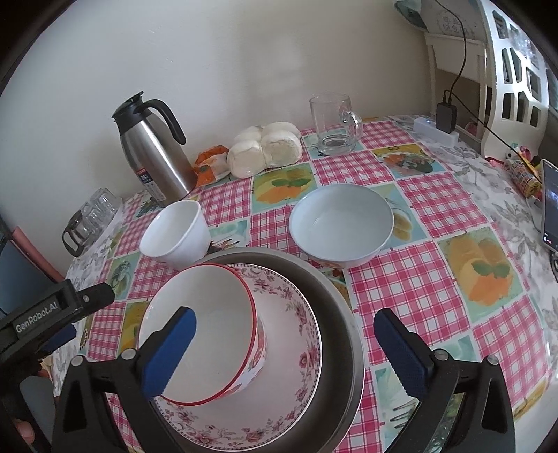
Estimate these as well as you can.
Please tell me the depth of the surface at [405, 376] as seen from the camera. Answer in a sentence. The surface at [405, 376] has a depth from the camera of 6.6 centimetres.
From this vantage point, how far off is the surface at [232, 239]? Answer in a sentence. From the viewpoint of this photo, the surface at [232, 239] is 32.6 centimetres away.
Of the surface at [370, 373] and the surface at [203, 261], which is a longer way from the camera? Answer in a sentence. For the surface at [370, 373] versus the surface at [203, 261], the deeper object is the surface at [203, 261].
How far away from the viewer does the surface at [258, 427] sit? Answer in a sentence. The distance between the lens and the surface at [258, 427] is 12.5 centimetres.
